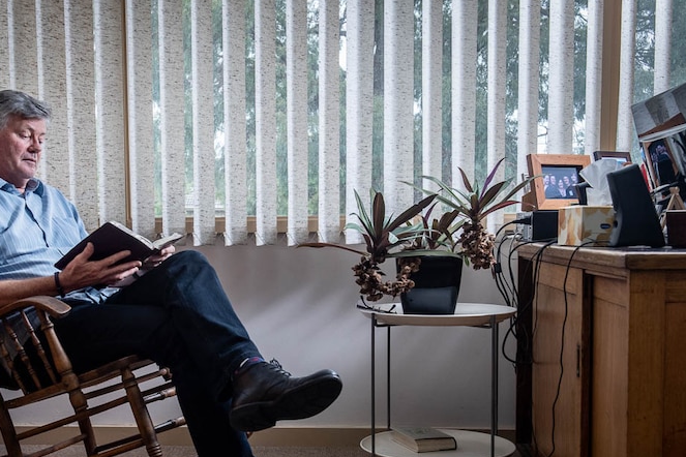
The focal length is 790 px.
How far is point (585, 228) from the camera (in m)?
1.78
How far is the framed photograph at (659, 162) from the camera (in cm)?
185.5
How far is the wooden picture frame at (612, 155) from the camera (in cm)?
235.9
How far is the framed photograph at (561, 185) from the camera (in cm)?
241.8
